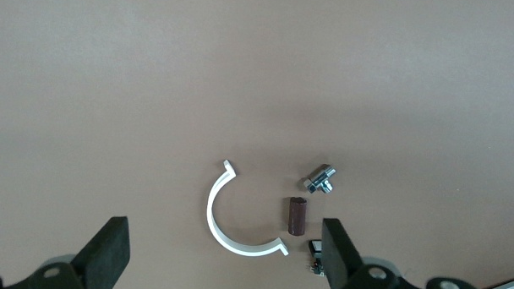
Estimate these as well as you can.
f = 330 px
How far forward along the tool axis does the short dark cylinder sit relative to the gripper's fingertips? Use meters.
0.391 m
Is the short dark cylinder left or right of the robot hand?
Right
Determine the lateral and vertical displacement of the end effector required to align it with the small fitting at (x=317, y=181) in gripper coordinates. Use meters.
0.133 m right / 0.092 m down
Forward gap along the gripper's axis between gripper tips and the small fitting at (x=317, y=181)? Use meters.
0.397 m
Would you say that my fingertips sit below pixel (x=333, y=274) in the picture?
No
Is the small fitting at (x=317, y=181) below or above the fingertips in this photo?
Above
